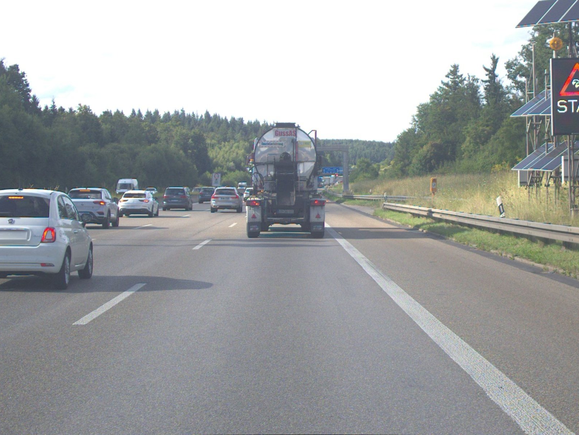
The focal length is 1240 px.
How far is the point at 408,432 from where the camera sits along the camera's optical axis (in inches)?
311

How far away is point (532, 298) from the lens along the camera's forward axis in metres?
17.6

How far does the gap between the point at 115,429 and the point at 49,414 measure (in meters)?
0.73

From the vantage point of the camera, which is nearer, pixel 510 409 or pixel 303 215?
pixel 510 409

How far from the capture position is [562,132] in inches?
1455

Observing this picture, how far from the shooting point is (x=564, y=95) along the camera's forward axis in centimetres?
3311

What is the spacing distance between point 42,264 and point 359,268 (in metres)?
8.07

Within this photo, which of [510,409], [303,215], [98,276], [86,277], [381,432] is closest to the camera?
[381,432]

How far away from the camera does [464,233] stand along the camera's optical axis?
38.5m

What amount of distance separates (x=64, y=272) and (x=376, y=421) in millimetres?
10042

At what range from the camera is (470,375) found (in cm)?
1019

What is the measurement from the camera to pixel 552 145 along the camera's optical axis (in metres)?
40.0

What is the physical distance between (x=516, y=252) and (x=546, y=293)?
34.9 feet

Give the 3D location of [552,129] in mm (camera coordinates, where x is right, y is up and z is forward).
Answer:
(8470, 2816, 39811)

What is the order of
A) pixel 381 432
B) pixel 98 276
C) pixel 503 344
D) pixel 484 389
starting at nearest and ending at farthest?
1. pixel 381 432
2. pixel 484 389
3. pixel 503 344
4. pixel 98 276

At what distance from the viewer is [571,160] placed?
117 ft

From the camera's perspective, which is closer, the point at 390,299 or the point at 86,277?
the point at 390,299

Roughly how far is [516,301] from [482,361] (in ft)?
20.1

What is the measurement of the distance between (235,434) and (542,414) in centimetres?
220

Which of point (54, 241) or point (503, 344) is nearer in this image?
point (503, 344)

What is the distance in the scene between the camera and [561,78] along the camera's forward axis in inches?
1298

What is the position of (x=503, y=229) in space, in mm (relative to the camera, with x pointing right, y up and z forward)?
(6213, -336, 35895)

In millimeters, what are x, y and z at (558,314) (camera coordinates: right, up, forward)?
(3261, -1167, 14982)
